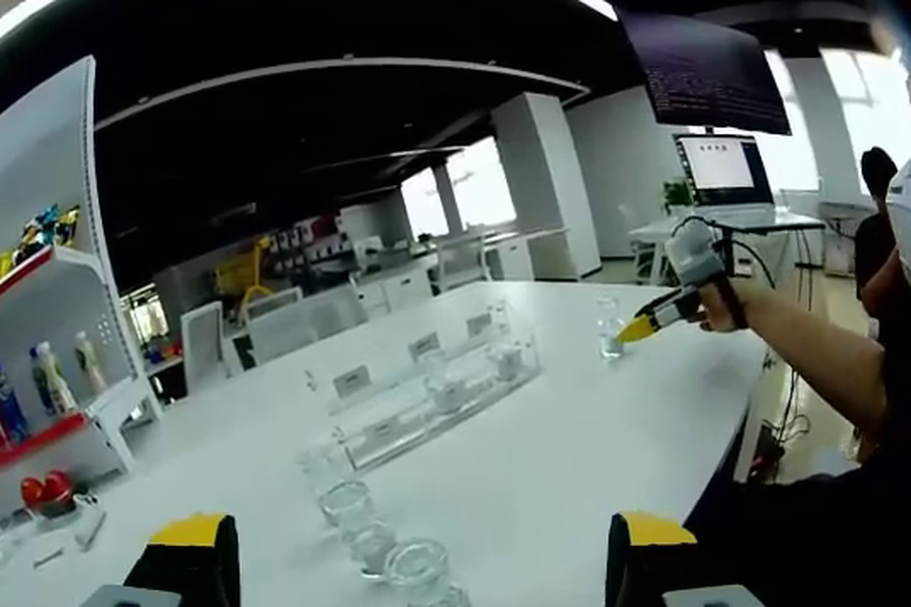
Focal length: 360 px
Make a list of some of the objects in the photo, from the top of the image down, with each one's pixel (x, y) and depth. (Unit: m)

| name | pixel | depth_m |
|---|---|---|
| green potted plant | [677, 196] | 2.124 |
| white chair | [648, 257] | 2.199 |
| white chair | [459, 262] | 3.006 |
| white chair | [262, 305] | 2.234 |
| clear glass jar | [611, 323] | 0.532 |
| white chair | [199, 327] | 1.375 |
| white chair | [291, 327] | 1.277 |
| clear glass jar | [507, 357] | 0.547 |
| clear glass jar | [349, 505] | 0.253 |

